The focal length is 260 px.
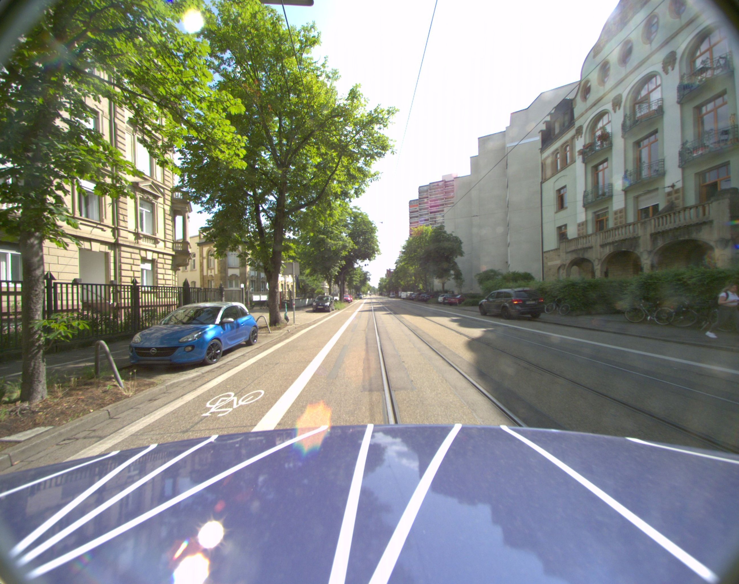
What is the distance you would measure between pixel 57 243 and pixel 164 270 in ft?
57.4

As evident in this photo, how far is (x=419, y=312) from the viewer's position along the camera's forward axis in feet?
72.4

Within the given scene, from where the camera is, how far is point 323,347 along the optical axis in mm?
8460

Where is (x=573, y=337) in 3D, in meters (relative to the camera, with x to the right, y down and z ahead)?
(7.30, 1.52, 9.36)

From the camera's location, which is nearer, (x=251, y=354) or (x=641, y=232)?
(x=251, y=354)

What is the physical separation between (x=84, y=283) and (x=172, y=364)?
15.1 m

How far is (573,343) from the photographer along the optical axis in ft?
26.6

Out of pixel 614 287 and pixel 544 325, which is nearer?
pixel 544 325

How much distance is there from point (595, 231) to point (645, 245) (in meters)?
5.91

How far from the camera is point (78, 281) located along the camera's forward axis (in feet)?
42.3

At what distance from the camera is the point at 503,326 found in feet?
40.4

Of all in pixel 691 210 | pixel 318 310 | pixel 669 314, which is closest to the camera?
pixel 669 314

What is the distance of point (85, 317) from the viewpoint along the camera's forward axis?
8185 mm

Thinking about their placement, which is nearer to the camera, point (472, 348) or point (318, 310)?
point (472, 348)

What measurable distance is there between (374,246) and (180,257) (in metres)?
24.1

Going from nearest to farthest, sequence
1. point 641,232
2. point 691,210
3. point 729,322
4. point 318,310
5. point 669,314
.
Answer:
point 729,322, point 669,314, point 691,210, point 641,232, point 318,310

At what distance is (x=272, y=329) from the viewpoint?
12077 millimetres

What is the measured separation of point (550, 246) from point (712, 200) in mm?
13601

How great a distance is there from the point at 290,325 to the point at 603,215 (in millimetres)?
25102

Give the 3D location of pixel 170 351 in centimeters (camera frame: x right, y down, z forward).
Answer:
(-432, 122, 558)

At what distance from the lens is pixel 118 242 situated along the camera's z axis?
14.8 m

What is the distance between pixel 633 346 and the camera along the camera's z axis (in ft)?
25.2

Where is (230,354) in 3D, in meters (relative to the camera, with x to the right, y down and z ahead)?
(-4.28, 1.83, 7.90)
